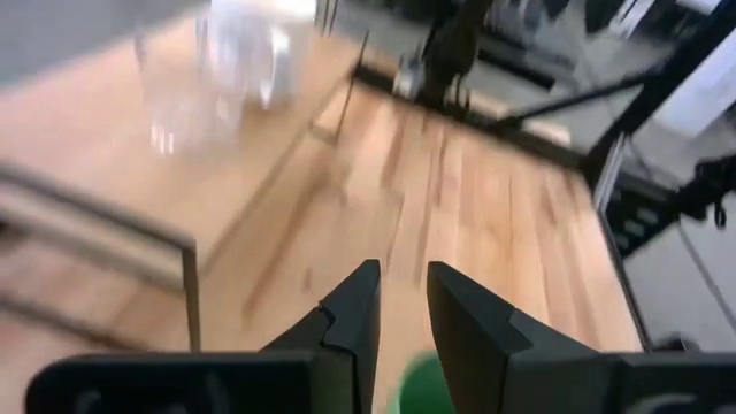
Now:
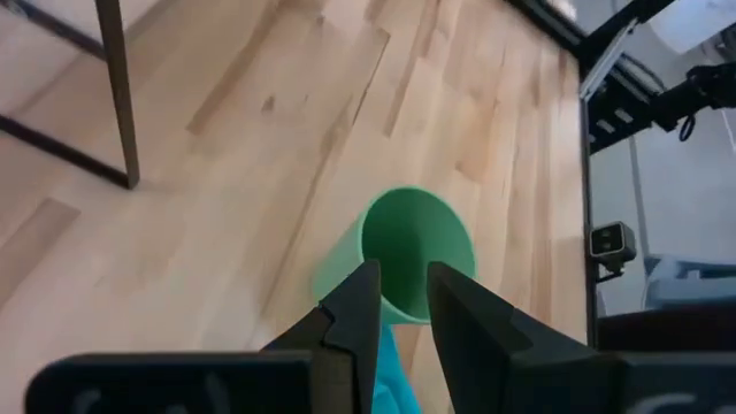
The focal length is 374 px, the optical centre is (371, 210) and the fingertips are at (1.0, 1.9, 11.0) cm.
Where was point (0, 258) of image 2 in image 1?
out of view
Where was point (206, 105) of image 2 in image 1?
[255, 290]
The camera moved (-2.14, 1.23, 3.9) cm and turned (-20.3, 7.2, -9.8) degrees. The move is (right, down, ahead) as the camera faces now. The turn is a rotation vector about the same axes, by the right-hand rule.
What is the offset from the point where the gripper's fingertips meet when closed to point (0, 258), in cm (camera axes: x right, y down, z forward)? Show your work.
Same point in image 1: out of view, so can't triangulate
Depth by eye ≈ 21.5 cm
Right of the camera ≈ -21.6 cm
Down from the camera ≈ 2.8 cm
Offset = (right, down, depth) - fingertips = (-21.6, 2.8, 21.5) - (1.0, 1.9, 11.0) = (-22.6, 0.9, 10.5) cm
Would closing now pinch that exact spot? no
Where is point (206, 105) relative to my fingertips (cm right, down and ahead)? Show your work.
Same point in image 1: (255, 290)
Lens distortion: small
Corrected for the turn = (255, 290) rotated by (20.3, -7.2, 9.8) degrees = (200, 131)
Disparity in y = 131 - 105 = 26 px
Pixels from centre = 131 - 210 = -79 px
Depth = (focal length × move down - pixels from centre × move ahead) / disparity = (374 × 1.23 - (-79) × 3.9) / 26 = (460.02 - (-308.1)) / 26 = 768.12 / 26 = 29.5 cm
Right of the camera = (x - centre x) × depth / focal length = (206 - 371) × 29.5 / 374 = -13.0 cm
Down from the camera = (y - centre y) × depth / focal length = (105 - 210) × 29.5 / 374 = -8.3 cm
Offset = (right, down, depth) - fingertips = (-13.0, -8.3, 29.5) - (1.0, 1.9, 11.0) = (-14.0, -10.2, 18.5) cm
Would closing now pinch that exact spot? no
